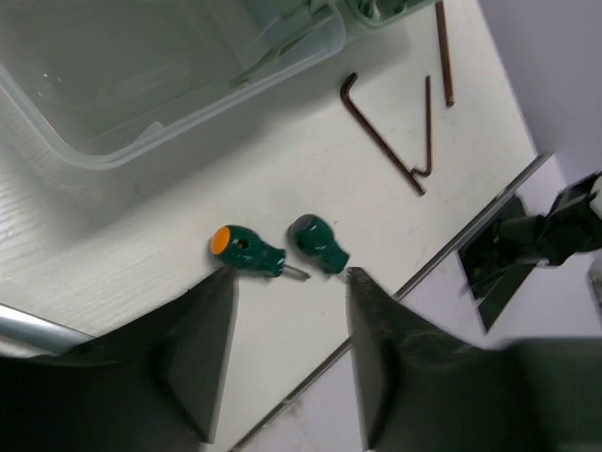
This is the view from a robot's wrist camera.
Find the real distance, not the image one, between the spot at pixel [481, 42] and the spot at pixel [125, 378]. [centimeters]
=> My estimate is 73.5 cm.
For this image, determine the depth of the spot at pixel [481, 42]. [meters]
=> Maybe 0.645 m.
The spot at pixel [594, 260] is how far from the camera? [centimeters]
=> The depth is 76.8 cm.
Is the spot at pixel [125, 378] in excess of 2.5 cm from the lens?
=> yes
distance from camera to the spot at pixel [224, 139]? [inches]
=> The depth is 13.5 in.
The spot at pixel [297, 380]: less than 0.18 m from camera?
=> no
